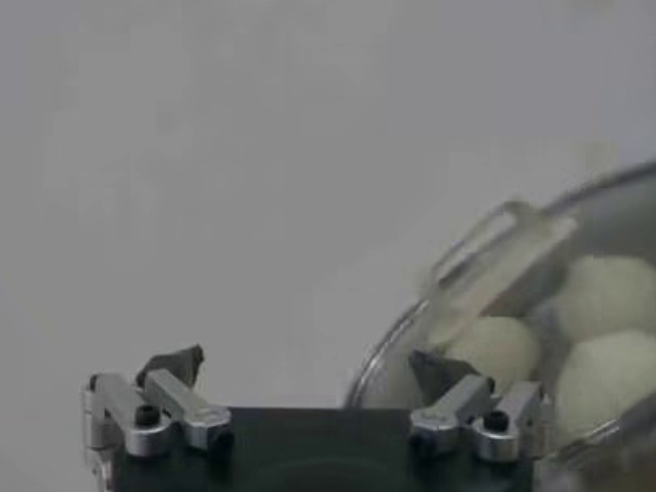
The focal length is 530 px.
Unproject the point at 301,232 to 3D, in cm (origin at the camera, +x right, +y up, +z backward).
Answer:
(-3.5, 1.8, -66.9)

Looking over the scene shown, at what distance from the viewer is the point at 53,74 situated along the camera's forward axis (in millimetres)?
608

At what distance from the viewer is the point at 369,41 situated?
67.1 cm

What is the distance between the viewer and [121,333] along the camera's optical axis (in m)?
0.632

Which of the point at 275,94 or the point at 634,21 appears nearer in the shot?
the point at 275,94

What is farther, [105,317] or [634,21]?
[634,21]

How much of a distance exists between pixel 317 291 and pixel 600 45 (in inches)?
19.65

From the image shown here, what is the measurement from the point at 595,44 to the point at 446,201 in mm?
294

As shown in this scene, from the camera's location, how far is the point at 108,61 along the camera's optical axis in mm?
619

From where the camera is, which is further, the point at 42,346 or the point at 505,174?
the point at 505,174

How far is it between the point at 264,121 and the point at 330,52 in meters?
0.122

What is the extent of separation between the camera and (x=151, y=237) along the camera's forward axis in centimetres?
63.7

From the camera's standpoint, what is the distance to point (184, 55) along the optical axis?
63.5 cm

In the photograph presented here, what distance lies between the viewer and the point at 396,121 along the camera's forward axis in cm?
68.5

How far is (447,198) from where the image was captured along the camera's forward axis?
2.288 feet

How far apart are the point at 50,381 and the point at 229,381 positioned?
8.46 inches

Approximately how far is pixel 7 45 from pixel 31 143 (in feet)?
0.397

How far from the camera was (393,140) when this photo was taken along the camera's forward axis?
0.685 m

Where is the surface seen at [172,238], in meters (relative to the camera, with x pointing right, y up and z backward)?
(-0.192, 0.009, -0.641)

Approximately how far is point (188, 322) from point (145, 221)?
13.6cm

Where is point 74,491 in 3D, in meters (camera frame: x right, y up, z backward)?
(-0.307, -0.296, -0.623)
